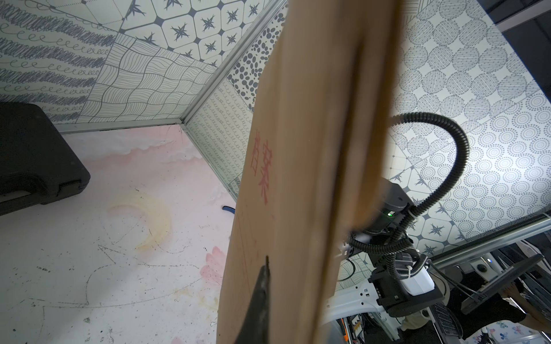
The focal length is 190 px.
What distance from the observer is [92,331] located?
33.3cm

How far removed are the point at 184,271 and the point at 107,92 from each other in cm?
47.9

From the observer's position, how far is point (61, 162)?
374mm

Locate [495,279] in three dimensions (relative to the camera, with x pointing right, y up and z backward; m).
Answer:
(0.679, -0.320, -0.587)

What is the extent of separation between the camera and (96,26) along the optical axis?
0.370 meters

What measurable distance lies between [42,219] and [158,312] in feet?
0.915

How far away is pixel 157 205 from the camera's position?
54.5 cm

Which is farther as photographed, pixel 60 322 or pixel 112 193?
pixel 112 193

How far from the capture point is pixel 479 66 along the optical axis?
1.763 ft

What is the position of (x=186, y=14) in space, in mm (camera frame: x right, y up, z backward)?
(-211, 358, -481)

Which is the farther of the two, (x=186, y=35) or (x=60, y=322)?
(x=186, y=35)

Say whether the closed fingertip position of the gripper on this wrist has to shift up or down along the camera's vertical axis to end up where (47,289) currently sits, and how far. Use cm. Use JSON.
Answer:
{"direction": "down", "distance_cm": 14.0}

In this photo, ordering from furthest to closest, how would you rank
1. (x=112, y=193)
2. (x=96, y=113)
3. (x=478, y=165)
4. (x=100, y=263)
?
(x=478, y=165) > (x=96, y=113) > (x=112, y=193) > (x=100, y=263)

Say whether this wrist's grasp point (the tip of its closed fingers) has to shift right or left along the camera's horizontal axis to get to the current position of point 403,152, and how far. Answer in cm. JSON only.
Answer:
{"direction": "right", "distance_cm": 44.0}

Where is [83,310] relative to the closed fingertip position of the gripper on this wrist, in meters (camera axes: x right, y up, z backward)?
(-0.329, -0.185, -0.243)

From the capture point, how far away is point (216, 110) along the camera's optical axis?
2.756 feet

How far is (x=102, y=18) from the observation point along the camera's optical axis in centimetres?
36.8

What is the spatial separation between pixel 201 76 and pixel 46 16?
439 millimetres

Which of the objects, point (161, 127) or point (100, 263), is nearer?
point (100, 263)

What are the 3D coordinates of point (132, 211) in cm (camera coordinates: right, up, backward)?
(-35.0, -10.4, -48.7)

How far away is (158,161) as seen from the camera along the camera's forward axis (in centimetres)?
62.9

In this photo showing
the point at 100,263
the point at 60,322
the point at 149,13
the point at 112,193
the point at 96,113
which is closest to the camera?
the point at 60,322

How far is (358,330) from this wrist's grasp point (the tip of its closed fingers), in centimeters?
116.9

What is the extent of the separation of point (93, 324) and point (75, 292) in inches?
2.40

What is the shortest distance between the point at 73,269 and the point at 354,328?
109.0 cm

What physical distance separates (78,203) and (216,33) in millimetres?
558

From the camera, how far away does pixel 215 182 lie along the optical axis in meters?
0.780
